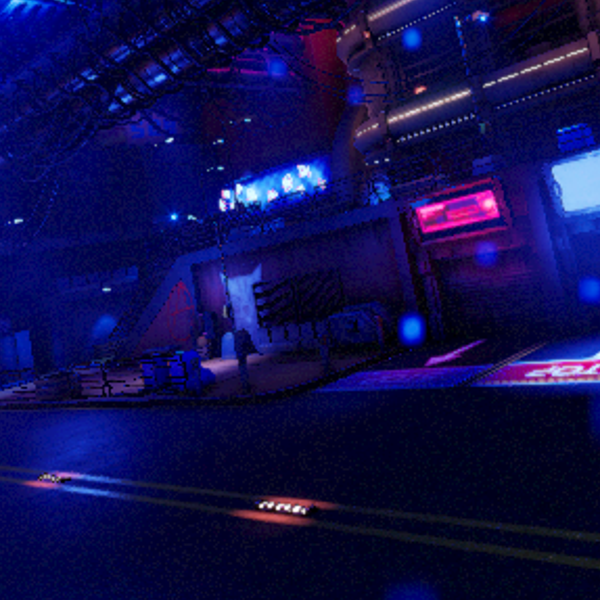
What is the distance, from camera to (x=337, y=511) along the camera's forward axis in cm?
980

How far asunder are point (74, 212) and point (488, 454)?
130ft

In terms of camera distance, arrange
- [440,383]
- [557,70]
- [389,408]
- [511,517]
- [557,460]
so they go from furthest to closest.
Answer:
[557,70] → [440,383] → [389,408] → [557,460] → [511,517]

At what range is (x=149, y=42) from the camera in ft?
71.4

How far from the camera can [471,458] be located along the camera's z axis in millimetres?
10357

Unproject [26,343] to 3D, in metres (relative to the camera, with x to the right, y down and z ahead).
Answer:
(-15.07, 1.96, 42.41)

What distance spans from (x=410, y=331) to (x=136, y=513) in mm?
12419

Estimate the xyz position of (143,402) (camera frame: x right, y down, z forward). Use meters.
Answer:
(-4.68, 2.95, 23.21)

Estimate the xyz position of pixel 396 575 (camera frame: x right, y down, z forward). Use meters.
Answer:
(1.07, 2.76, 7.55)

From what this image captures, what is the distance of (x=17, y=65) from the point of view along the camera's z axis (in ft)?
83.6

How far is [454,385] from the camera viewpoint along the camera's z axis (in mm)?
15309

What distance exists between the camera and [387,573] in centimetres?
765

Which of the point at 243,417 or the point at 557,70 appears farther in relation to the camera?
the point at 557,70

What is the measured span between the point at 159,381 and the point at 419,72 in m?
16.2

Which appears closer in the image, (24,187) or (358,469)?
(358,469)

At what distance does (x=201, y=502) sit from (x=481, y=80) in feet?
62.3

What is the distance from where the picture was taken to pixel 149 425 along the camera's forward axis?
19.7m

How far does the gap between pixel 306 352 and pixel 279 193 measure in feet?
73.1

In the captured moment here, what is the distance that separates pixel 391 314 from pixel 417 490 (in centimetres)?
1292

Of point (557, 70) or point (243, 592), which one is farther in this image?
point (557, 70)

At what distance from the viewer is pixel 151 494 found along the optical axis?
1302cm

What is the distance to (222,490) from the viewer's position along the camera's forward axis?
1215cm

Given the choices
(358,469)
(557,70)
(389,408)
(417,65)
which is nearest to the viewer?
(358,469)
